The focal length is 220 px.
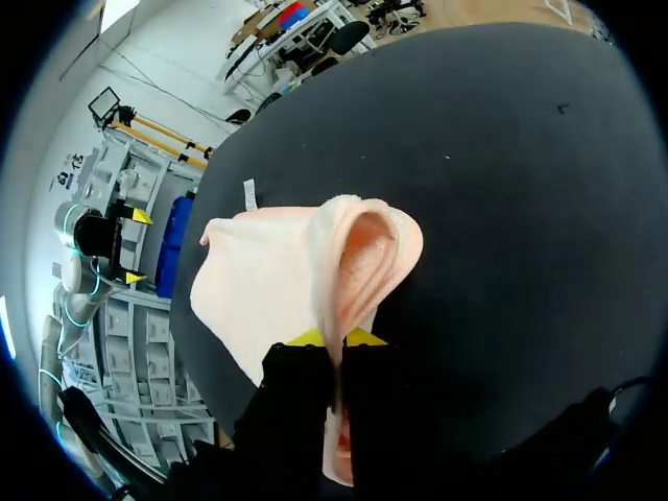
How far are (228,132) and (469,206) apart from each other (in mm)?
2424

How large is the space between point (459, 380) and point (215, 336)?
1.199ft

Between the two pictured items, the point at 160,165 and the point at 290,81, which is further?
the point at 290,81

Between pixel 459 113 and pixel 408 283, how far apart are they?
0.155 m

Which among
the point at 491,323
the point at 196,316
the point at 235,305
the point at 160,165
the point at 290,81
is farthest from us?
the point at 290,81

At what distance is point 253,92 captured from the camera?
1884 millimetres

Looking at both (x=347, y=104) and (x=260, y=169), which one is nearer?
(x=347, y=104)

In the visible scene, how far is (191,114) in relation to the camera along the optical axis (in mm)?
1504

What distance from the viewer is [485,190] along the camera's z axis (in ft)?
0.410

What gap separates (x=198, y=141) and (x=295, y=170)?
6.943 ft

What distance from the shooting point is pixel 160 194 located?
57.58 inches

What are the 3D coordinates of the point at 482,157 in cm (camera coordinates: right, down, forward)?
(10.8, -6.8, 12.9)

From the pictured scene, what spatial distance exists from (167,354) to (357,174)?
7.544 feet

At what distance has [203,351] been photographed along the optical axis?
345mm

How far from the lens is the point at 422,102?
0.174 m

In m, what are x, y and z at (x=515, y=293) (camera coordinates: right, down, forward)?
(0.107, 0.028, 0.100)

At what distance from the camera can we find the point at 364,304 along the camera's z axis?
0.379 feet

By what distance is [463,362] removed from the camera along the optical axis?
109 mm

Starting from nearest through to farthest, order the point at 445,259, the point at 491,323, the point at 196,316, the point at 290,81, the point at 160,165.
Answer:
the point at 491,323 < the point at 445,259 < the point at 196,316 < the point at 160,165 < the point at 290,81

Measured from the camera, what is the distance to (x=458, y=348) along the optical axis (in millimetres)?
114

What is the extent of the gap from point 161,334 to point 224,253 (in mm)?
1980

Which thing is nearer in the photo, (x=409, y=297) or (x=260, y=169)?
(x=409, y=297)

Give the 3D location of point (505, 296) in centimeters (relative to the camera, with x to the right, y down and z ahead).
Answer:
(10.2, 3.0, 10.3)
